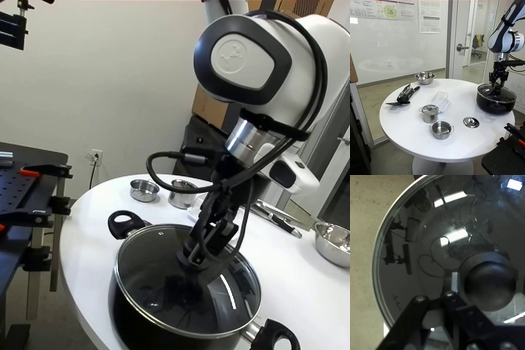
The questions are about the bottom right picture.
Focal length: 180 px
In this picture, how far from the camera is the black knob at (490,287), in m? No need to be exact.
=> About 0.15 meters.
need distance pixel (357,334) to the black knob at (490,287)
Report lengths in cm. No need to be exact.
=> About 127 centimeters.
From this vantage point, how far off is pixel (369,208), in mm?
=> About 1068 millimeters.
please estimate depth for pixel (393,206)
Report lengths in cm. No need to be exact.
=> About 20 centimeters.
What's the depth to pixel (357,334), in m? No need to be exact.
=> About 1.20 meters.
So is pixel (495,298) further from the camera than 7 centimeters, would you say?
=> Yep.
